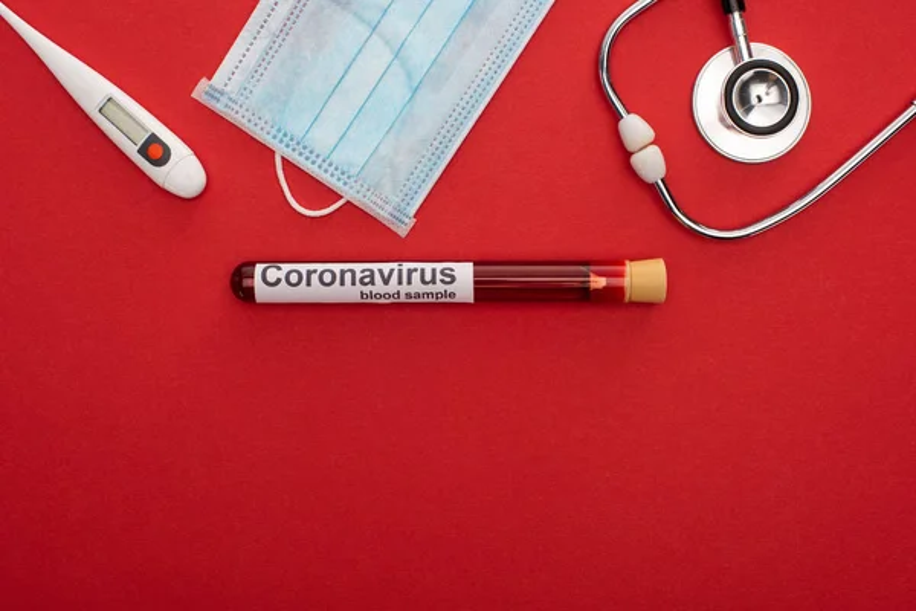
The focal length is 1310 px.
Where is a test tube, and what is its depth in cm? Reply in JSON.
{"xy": [451, 281], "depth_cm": 48.9}
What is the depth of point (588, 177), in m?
0.498
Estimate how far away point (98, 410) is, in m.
0.509
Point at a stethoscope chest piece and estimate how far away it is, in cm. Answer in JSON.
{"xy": [751, 104], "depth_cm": 48.6}
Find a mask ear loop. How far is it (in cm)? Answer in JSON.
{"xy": [293, 200], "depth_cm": 50.1}
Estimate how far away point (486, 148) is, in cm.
49.9
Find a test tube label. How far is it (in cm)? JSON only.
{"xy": [364, 283], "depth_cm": 48.9}
